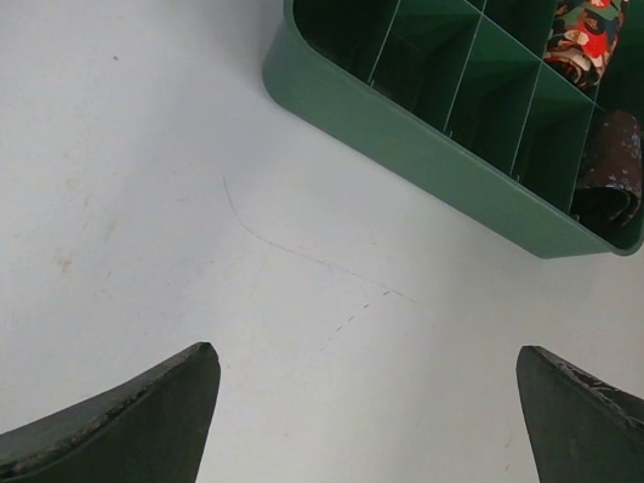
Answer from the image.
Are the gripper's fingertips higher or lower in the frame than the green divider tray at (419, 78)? Lower
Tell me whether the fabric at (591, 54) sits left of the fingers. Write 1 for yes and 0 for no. 0
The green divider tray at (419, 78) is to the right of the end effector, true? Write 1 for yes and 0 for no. 1
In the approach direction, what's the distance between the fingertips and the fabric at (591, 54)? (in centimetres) Roughly 30.0 centimetres
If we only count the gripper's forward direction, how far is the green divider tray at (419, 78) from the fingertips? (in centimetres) Roughly 31.0 centimetres
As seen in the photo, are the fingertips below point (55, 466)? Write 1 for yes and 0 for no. 0
